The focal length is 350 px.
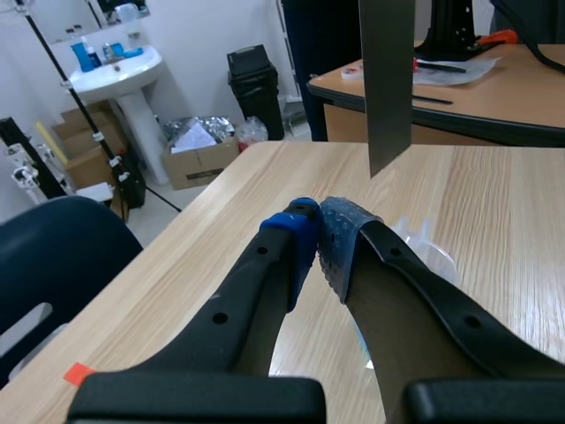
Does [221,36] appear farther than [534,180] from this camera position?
Yes

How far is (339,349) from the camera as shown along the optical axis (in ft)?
1.09

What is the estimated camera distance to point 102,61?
2.21 metres

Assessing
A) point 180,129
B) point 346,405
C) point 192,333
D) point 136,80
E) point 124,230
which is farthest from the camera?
point 180,129

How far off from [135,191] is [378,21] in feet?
6.87

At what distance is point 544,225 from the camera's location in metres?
0.40

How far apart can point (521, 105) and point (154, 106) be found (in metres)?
2.32

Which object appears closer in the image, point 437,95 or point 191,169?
point 437,95

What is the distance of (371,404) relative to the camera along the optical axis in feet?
0.94

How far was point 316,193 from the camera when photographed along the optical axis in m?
0.54

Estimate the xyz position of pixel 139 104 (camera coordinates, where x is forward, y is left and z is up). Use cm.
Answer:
(215.3, 90.7, 70.9)

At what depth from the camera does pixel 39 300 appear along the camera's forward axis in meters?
0.57

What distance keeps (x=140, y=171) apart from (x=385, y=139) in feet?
8.37

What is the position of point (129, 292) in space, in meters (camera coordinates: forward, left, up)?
(0.458, 0.207, -0.099)

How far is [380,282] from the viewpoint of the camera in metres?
0.09

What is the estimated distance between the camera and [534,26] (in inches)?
34.28

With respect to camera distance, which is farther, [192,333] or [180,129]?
[180,129]

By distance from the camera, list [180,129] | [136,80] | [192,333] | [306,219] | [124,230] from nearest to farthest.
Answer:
[192,333] < [306,219] < [124,230] < [136,80] < [180,129]

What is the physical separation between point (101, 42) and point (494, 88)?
2322mm

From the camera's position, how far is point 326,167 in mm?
600

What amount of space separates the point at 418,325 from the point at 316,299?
12.49 inches

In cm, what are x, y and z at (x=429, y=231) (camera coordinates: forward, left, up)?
(42.8, -17.8, -1.7)

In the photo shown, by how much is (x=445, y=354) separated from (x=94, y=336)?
17.63 inches
